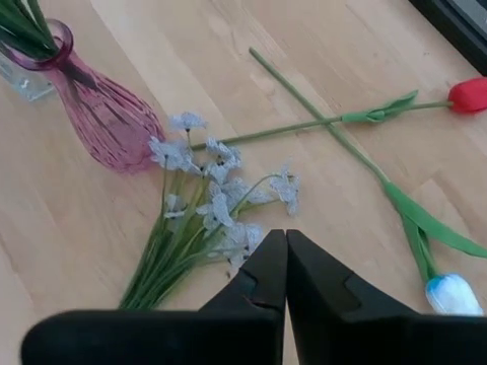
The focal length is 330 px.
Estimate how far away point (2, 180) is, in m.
0.310
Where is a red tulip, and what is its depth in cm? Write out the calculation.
Location: (476, 94)
Edges: (471, 79), (479, 111)
Span in pixels = √((479 − 471)² + (111 − 79)²) = 33 px
Real span ≈ 3.2 cm
Depth = focal length × real span ÷ span in pixels = 330 × 3.2 ÷ 33 = 32.0 cm
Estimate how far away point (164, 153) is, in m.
0.278
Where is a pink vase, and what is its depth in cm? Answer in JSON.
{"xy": [114, 120], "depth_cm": 25.3}
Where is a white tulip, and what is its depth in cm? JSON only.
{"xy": [449, 293], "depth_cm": 25.7}
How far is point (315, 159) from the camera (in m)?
0.318
